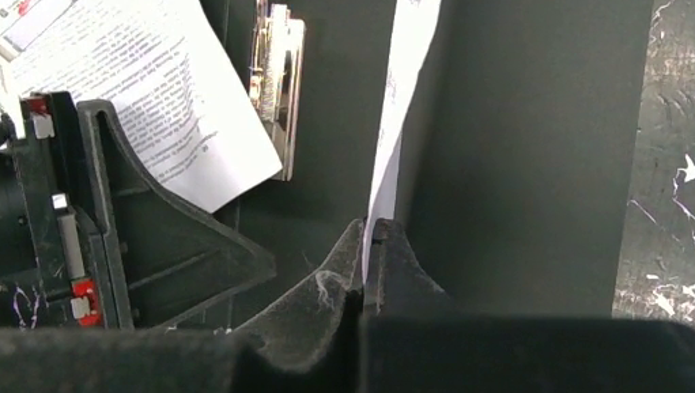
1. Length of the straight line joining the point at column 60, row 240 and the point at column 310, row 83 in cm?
16.9 centimetres
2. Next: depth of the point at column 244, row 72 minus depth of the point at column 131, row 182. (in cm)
Just about 12.8 centimetres.
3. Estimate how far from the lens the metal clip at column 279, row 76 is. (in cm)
The metal clip at column 279, row 76 sits about 36.7 centimetres away.
